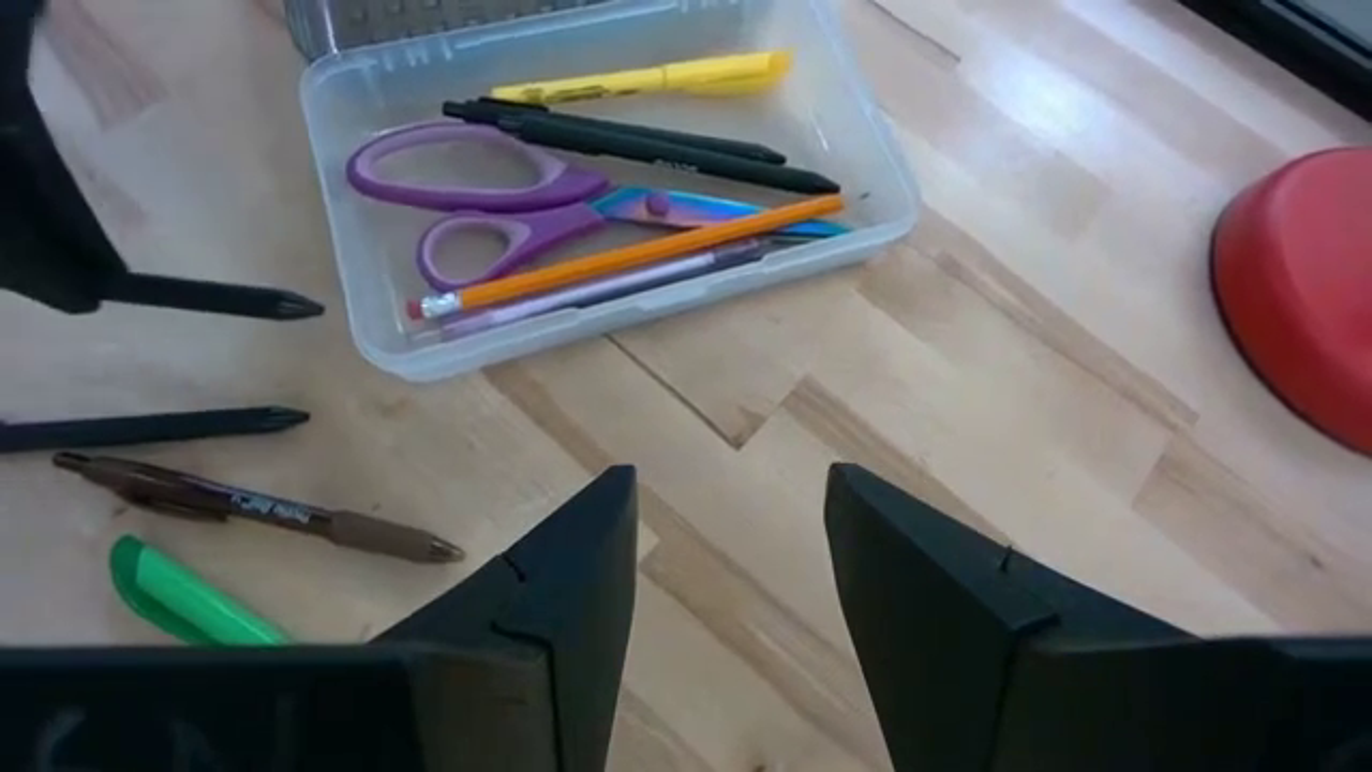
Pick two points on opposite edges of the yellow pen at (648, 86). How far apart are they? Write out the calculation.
Real size ~ 12.3 cm
Endpoints: (519, 104), (788, 67)
Apparent size = sqrt((788 - 519)**2 + (104 - 67)**2) = 272 px
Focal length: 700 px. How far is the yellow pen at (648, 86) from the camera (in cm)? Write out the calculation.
Distance from the camera = focal length * real size / apparent size = 700 * 12.3 / 272 = 31.7 cm
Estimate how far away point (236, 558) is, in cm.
23.8
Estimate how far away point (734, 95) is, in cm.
32.0
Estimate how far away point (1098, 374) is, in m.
0.290
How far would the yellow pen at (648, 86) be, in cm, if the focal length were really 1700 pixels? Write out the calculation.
Distance from the camera = focal length * real size / apparent size = 1700 * 12.3 / 272 = 76.9 cm
